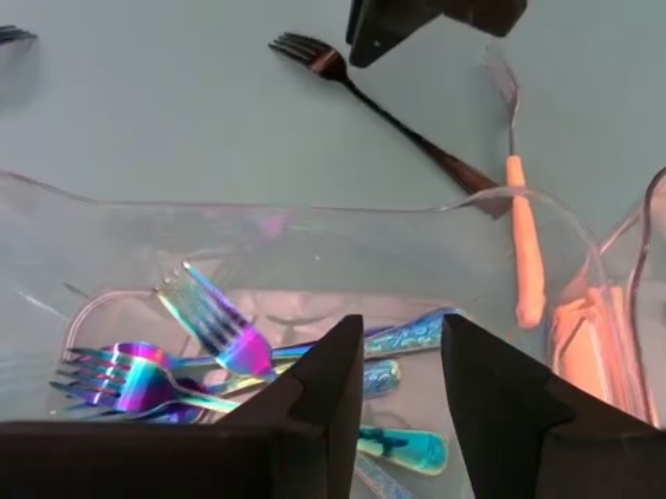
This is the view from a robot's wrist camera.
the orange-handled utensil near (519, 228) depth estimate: 10.8 in
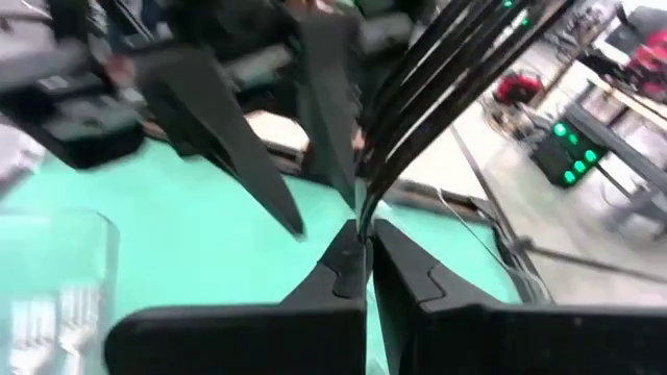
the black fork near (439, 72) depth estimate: 3.3 in
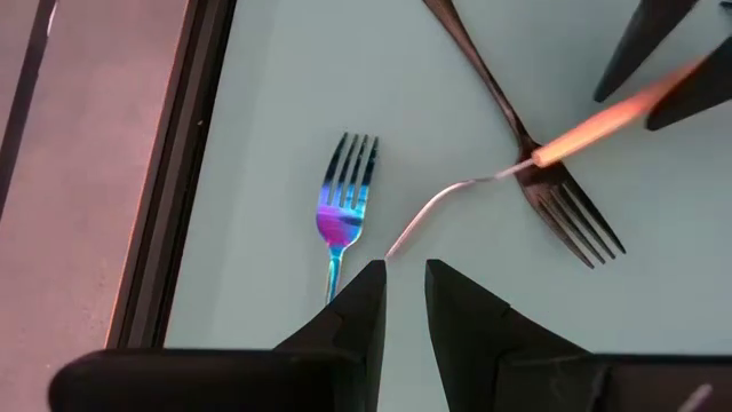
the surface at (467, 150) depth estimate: 7.9 in
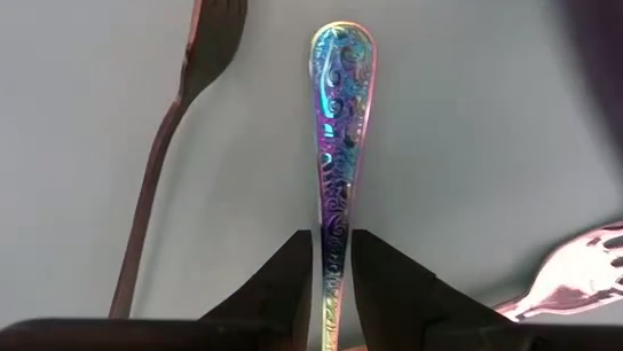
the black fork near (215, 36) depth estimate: 3.5 in
